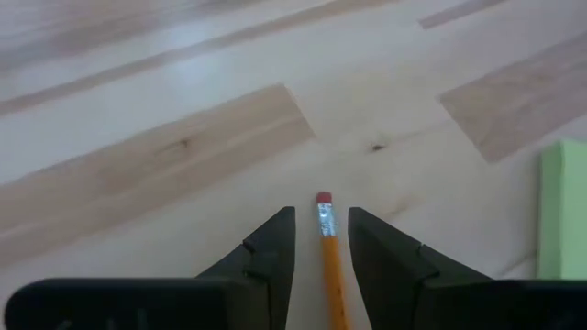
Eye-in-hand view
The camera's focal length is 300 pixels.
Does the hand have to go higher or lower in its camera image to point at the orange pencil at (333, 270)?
Down in the wrist-cam view.
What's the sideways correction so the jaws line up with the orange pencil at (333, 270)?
5 millimeters to the right, roughly.
